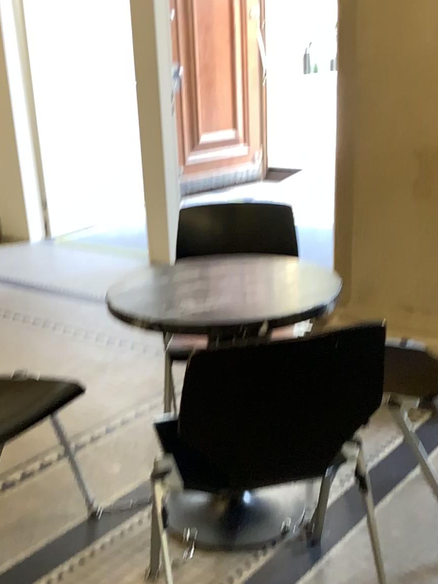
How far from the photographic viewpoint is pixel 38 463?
2761 millimetres

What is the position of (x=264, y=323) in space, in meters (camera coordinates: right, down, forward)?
(0.11, 0.08, 1.93)

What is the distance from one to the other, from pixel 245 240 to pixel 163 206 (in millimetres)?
368

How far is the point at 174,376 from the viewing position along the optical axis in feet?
9.06

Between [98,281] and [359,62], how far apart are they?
2.38 meters

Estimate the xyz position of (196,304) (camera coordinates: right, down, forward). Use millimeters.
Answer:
(-56, 32, 2041)

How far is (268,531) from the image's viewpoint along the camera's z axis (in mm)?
2286

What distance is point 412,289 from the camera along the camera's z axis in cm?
319

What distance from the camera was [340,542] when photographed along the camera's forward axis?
2.23m

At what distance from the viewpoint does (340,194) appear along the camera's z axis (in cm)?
338

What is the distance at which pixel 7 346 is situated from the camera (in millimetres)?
3971

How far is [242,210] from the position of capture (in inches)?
109

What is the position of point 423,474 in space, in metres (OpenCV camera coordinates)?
(0.60, 0.53, 2.31)

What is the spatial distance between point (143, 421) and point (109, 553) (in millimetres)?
891

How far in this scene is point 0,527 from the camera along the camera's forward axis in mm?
2377
